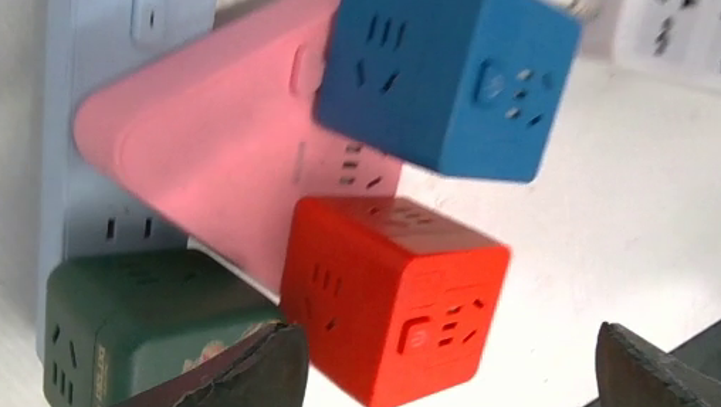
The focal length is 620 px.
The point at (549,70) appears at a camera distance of 8.1 in.
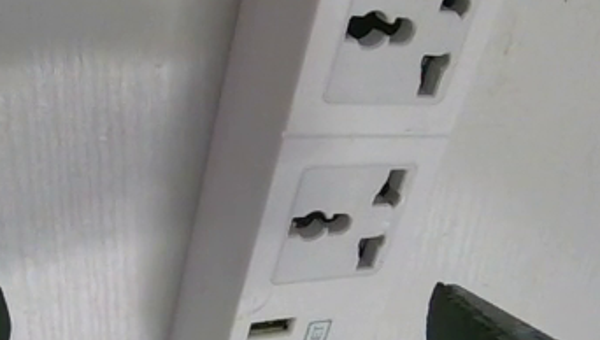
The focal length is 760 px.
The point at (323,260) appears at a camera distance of 7.7 in.
